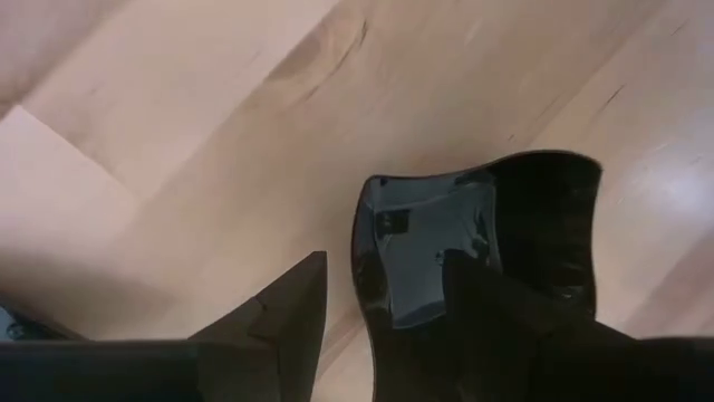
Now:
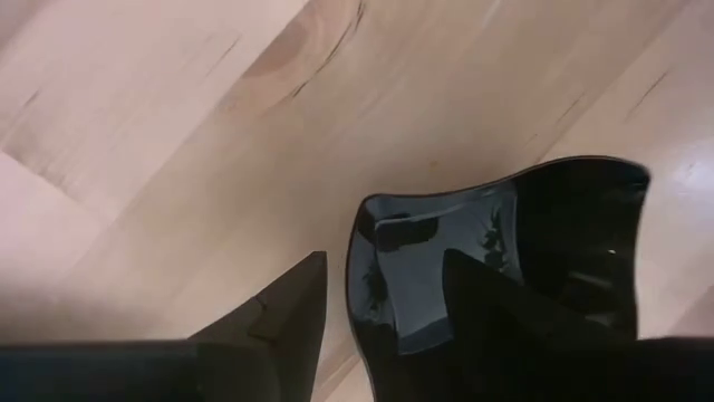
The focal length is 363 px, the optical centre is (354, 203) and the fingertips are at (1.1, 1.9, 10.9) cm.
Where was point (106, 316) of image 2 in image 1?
[136, 289]
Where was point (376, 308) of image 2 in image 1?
[375, 293]
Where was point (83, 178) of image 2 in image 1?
[126, 162]
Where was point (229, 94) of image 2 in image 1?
[253, 94]
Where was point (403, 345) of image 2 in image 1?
[397, 323]
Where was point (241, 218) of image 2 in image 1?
[258, 199]
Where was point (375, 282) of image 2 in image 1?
[374, 265]
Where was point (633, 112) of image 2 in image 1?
[598, 116]
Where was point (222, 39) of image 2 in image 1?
[249, 49]
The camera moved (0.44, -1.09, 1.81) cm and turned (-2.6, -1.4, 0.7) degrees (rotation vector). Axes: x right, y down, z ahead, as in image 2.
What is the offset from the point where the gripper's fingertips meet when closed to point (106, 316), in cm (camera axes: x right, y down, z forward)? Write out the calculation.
Same point in image 1: (136, 289)
Lens distortion: small
Without the rotation = (136, 289) rotated by (2.6, 1.4, -0.7) degrees = (151, 273)
Shift in x = 151 - 106 = 45 px
Pixels from centre = 151 - 354 = -203 px
Depth = (focal length * move right - pixels from centre * move ahead) / shift = (363 * 0.44 - (-203) * 1.81) / 45 = (159.72 - (-367.43)) / 45 = 527.15 / 45 = 11.7 cm
Right of the camera = (x - centre x) * depth / focal length = (106 - 354) * 11.7 / 363 = -8.0 cm
Down from the camera = (y - centre y) * depth / focal length = (316 - 203) * 11.7 / 363 = 3.6 cm
From the fingertips = (right, down, depth) - fingertips = (-8.0, 3.6, 11.7) - (1.1, 1.9, 10.9) = (-9.1, 1.7, 0.8) cm
If I closed now, would that point be between the fingertips? no
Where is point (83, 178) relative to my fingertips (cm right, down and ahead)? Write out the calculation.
Same point in image 1: (126, 162)
Lens distortion: small
Without the rotation = (126, 162) rotated by (2.6, 1.4, -0.7) degrees = (136, 149)
Shift in x = 136 - 83 = 53 px
Pixels from centre = 136 - 354 = -218 px
Depth = (focal length * move right - pixels from centre * move ahead) / shift = (363 * 0.44 - (-218) * 1.81) / 53 = (159.72 - (-394.58)) / 53 = 554.3 / 53 = 10.5 cm
Right of the camera: about -8.0 cm
Down from the camera: about -0.7 cm
From the fingertips = (right, down, depth) - fingertips = (-8.0, -0.7, 10.5) - (1.1, 1.9, 10.9) = (-9.1, -2.6, -0.4) cm
If I closed now, would that point be between the fingertips? no
